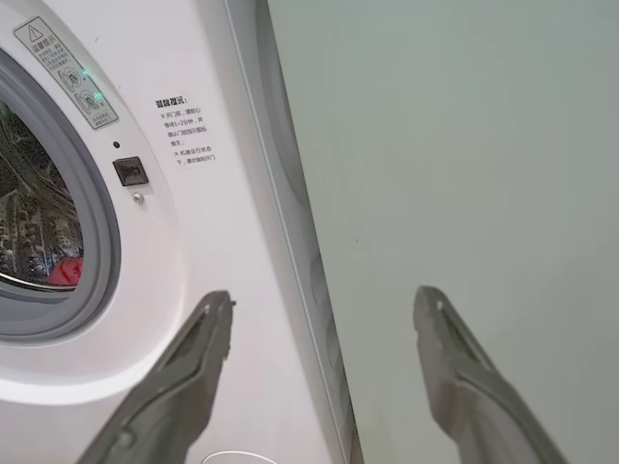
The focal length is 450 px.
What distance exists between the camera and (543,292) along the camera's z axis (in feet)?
1.179

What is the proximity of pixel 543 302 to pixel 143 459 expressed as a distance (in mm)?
371

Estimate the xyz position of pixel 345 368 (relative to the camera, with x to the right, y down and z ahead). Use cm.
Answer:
(3.5, 13.1, 42.8)

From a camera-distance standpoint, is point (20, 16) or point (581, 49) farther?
point (20, 16)

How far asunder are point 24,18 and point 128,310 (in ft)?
0.869

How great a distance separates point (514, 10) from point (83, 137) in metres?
0.313

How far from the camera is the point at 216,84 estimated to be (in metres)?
0.295

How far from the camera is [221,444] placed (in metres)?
0.517

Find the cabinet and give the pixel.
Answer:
(559, 174)

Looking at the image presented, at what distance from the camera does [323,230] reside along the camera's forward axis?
350 mm

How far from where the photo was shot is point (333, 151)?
31.4cm

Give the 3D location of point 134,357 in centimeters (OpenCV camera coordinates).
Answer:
(-18.5, 13.5, 48.2)

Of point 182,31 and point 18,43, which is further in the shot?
point 18,43

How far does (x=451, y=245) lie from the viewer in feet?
1.130

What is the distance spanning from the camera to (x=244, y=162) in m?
0.324

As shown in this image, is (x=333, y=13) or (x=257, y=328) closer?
(x=333, y=13)

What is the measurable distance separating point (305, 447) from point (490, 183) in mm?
358

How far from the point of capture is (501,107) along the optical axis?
287 mm
